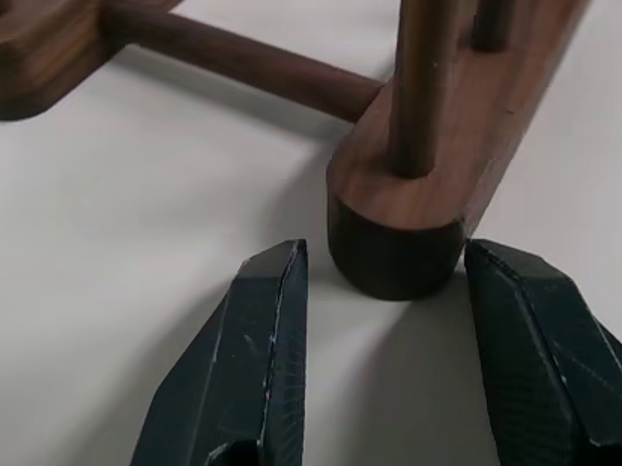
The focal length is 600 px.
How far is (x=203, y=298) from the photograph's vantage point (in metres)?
0.104

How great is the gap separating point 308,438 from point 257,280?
0.026 meters

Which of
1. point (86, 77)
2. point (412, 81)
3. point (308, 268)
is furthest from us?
point (86, 77)

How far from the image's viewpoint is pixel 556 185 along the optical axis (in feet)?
0.390

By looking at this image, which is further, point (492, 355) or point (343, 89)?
point (343, 89)

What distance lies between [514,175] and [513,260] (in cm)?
4.1

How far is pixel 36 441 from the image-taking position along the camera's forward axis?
0.089 metres

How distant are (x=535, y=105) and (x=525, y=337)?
0.212ft

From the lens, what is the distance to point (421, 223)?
8.6cm

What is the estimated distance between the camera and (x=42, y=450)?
0.088 metres

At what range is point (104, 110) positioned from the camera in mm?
133

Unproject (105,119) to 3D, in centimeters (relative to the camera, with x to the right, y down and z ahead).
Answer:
(-4.5, -2.5, 13.1)

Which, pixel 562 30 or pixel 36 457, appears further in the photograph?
pixel 562 30

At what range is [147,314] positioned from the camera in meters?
0.101

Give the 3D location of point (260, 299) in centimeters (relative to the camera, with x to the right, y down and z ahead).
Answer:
(-0.6, 0.8, 7.6)

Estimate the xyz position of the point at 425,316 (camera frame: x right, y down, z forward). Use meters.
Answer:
(0.020, 0.014, 0.103)

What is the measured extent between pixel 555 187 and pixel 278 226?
0.185 feet

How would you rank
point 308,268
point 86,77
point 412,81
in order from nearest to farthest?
point 412,81, point 308,268, point 86,77

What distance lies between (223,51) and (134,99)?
0.029m

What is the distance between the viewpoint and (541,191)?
0.118m

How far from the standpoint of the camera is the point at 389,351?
98 mm
